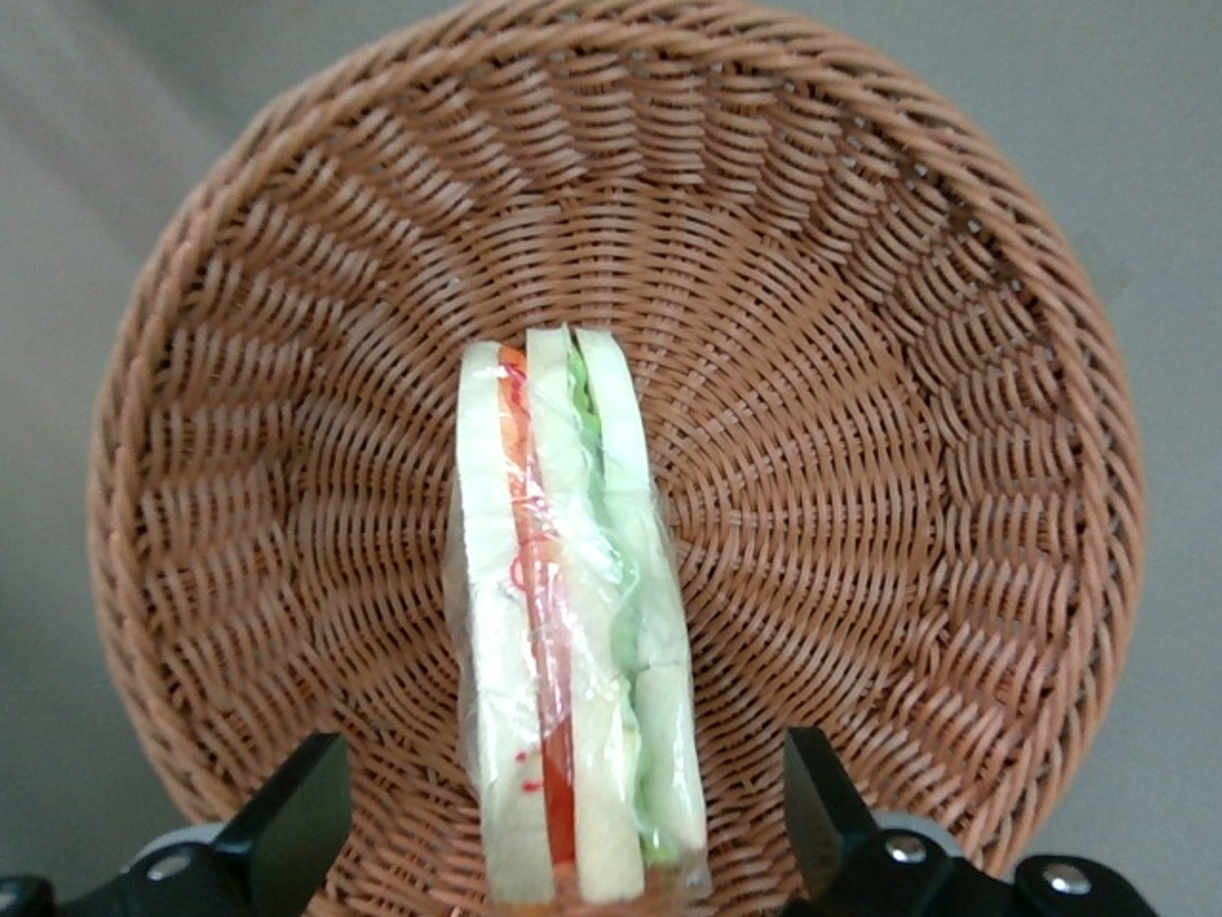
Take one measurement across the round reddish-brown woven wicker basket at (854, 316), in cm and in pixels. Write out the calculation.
Actual span ~ 28.6 cm
Opposite edges: (92, 457), (1137, 457)
Span in pixels = 1137 - 92 = 1045 px
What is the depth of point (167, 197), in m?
0.255
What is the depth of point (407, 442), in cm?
24.4
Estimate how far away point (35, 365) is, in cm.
26.1
